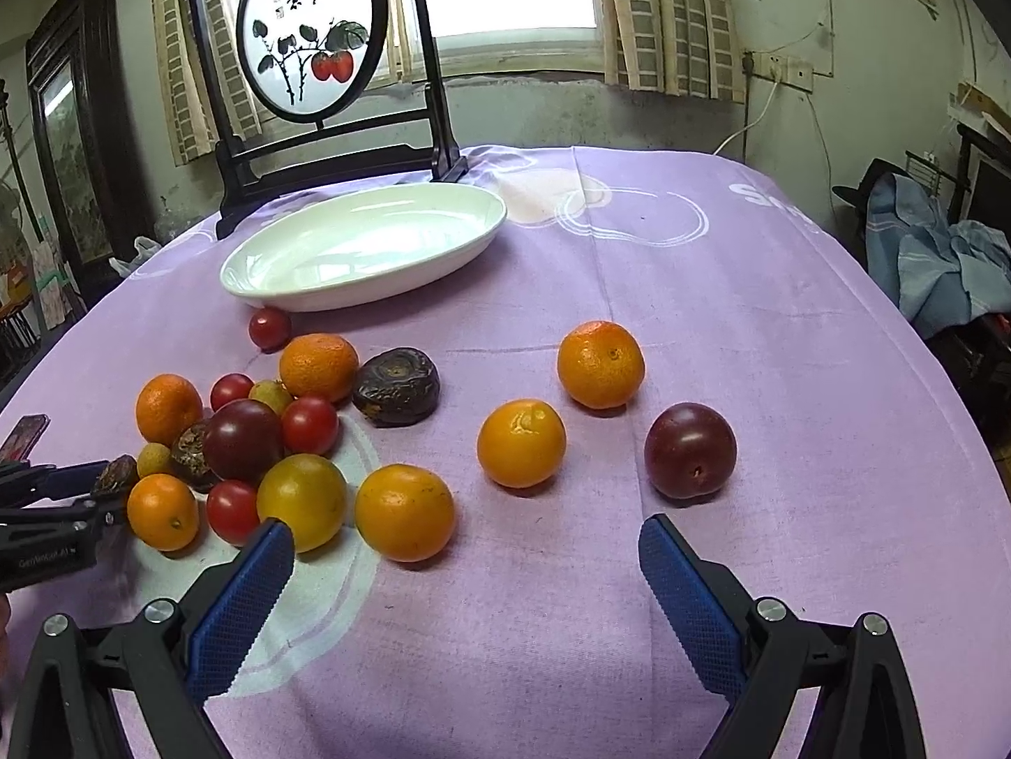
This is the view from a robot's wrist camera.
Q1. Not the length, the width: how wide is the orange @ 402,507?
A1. Looks like 0.036 meters.

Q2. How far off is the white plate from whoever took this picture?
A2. It's roughly 0.381 meters from the lens.

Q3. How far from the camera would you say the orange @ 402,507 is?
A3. 0.142 meters.

